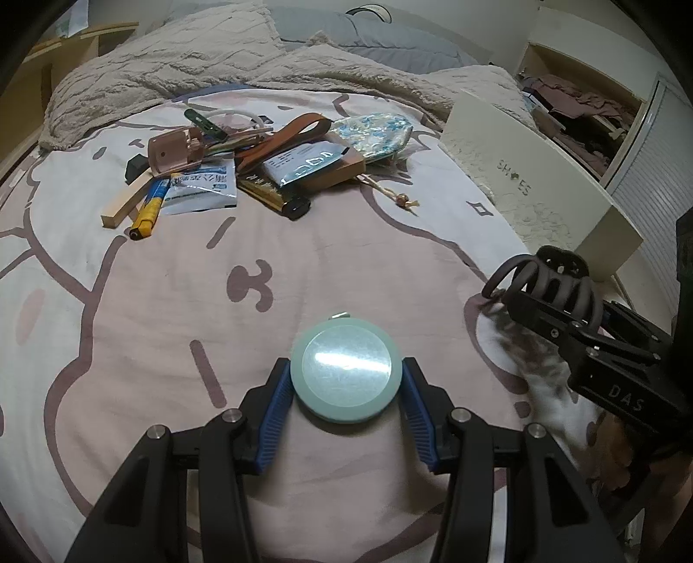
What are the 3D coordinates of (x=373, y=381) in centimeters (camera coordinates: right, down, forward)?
(1.2, 3.5, 10.6)

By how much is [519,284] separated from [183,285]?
0.202 m

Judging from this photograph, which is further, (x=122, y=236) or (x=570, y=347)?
(x=122, y=236)

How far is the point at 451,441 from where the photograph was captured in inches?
2.65

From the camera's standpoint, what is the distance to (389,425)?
0.368 ft

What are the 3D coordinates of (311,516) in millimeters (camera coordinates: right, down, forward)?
(-13, 89, 80)

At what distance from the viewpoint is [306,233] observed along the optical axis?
0.183 m

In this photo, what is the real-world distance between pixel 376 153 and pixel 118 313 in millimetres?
255

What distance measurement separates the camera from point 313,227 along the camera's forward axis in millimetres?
188

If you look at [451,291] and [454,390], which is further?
[451,291]

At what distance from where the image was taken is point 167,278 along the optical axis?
13.8cm

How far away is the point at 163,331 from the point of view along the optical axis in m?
0.117

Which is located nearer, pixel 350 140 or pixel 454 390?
pixel 454 390

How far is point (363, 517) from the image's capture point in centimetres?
8.3

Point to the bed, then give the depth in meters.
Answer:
[130,312], 0.117 meters

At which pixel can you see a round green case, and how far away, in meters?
(345, 376), 0.108 meters

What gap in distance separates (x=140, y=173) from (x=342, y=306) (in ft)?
0.774

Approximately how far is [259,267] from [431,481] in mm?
151

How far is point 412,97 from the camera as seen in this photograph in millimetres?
396
